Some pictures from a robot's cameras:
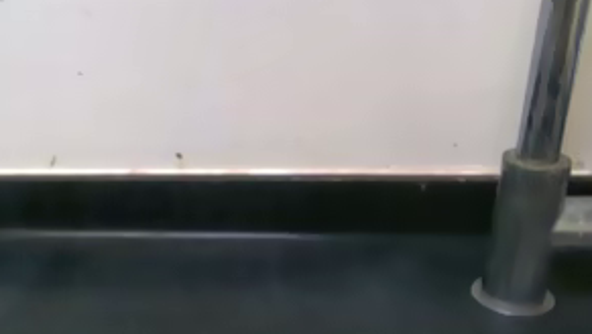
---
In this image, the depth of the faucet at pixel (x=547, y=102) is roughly 37.7 cm.
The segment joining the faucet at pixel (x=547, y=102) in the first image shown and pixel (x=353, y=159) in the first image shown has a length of 15.6 cm.
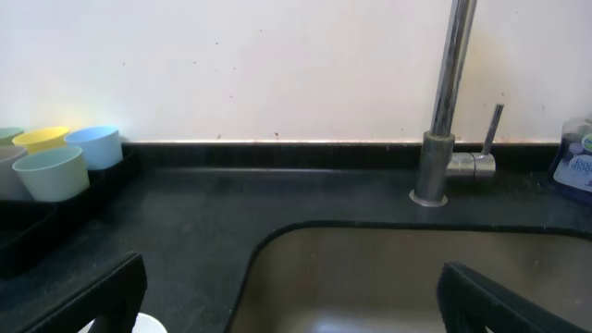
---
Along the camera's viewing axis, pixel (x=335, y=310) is 27.2 cm out.
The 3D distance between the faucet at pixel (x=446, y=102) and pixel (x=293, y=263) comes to 25.3 cm.
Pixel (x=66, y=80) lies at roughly 49.7 cm from the camera.
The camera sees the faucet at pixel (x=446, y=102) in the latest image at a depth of 34.9 cm.
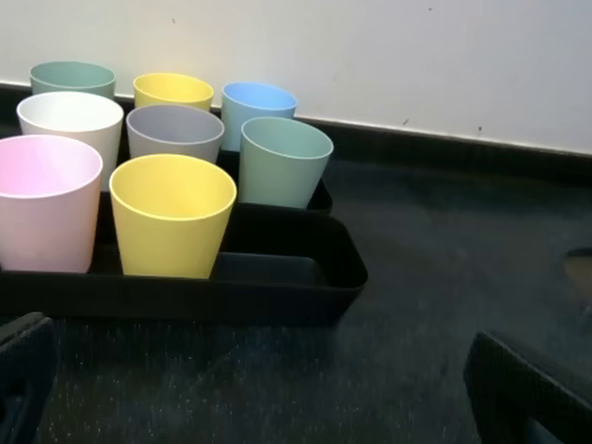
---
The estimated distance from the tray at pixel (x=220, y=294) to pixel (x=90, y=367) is 8.6 cm.
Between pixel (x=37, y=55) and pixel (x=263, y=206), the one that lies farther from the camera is pixel (x=37, y=55).
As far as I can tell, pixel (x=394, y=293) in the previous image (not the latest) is 28.5 cm from the camera.
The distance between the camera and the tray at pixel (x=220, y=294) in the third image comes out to 26.8 cm.
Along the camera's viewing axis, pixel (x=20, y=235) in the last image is 22.6 cm out.
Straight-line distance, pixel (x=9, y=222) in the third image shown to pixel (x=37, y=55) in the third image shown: 25.9 cm.
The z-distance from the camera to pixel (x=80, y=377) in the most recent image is 22.8 cm.
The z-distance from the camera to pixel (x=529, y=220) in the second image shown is 35.9 cm.
